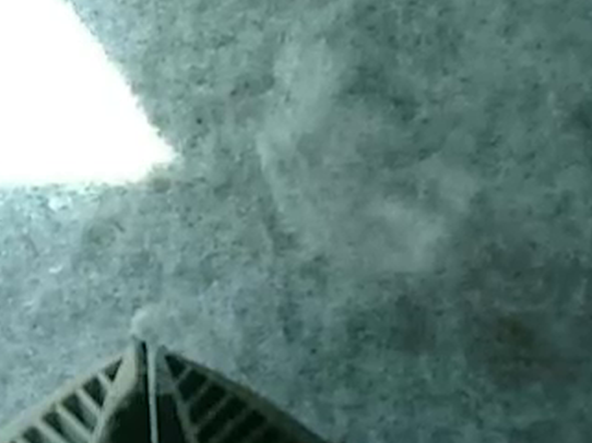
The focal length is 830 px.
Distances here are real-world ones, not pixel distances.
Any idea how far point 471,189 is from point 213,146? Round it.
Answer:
0.05 m
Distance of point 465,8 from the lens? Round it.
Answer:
0.15 m
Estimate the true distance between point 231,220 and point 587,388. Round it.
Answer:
0.06 m
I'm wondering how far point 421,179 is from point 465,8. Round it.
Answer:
0.03 m
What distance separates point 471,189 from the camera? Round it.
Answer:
0.14 m
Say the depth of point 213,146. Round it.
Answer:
0.15 m
